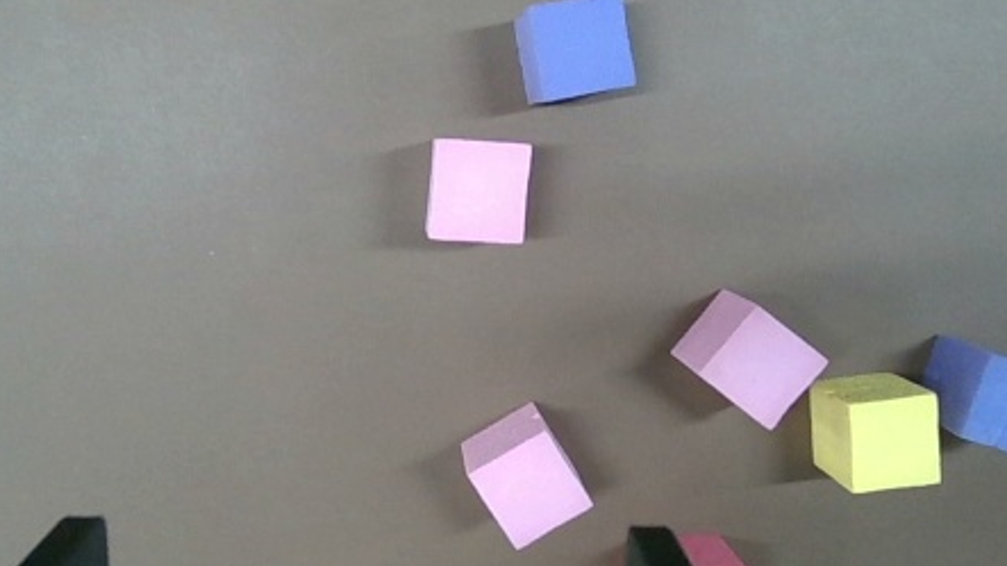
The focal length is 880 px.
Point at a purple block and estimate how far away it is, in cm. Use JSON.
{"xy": [1003, 401], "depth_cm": 57.7}
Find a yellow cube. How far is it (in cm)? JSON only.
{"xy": [874, 421], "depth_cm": 57.2}
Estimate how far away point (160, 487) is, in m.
0.630
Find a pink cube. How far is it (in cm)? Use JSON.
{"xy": [519, 469], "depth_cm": 57.1}
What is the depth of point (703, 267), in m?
0.624
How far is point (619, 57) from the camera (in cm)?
54.5
